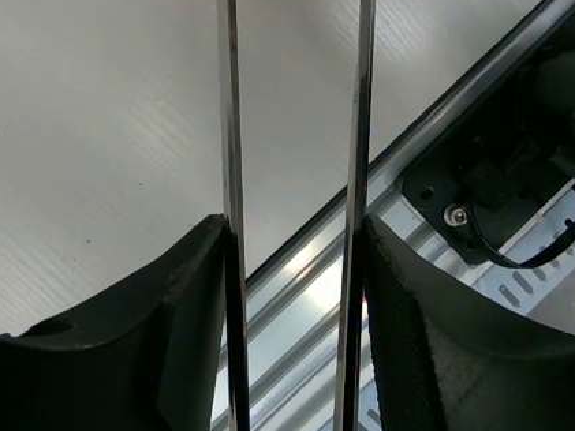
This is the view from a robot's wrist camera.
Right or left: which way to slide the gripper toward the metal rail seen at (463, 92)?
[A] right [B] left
A

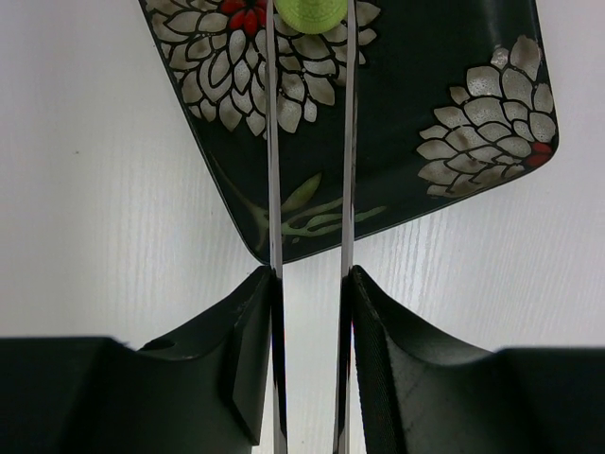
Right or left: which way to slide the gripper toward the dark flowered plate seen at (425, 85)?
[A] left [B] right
B

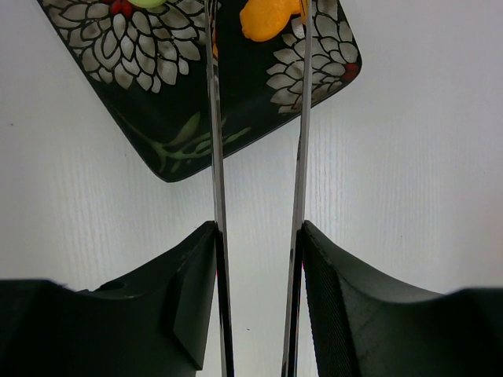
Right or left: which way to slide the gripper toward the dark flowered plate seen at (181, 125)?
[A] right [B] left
B

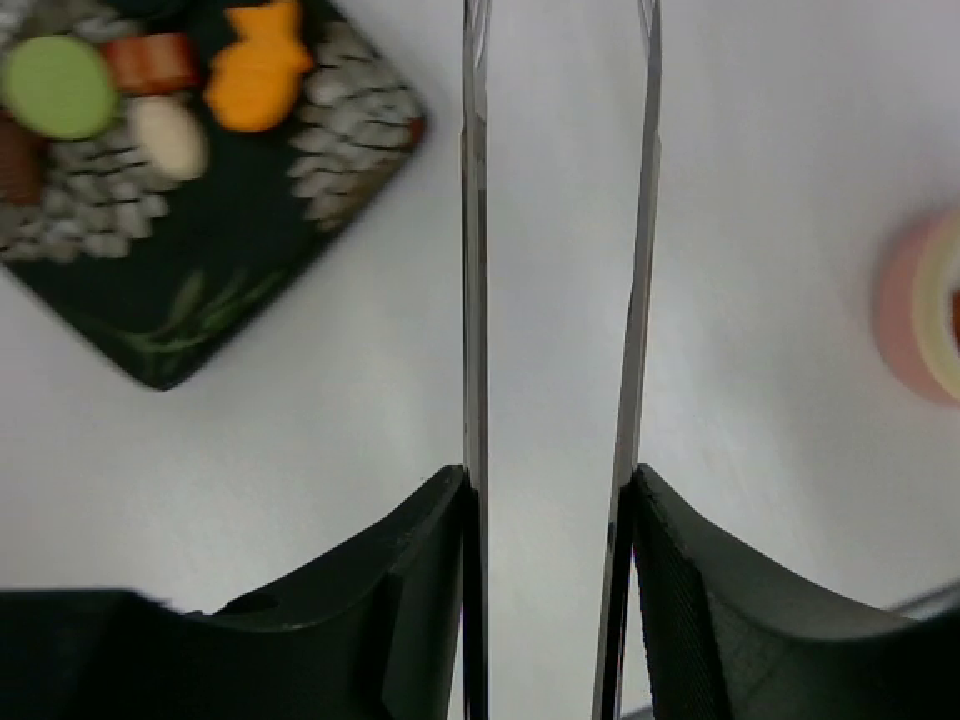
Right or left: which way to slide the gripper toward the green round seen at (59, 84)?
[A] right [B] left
B

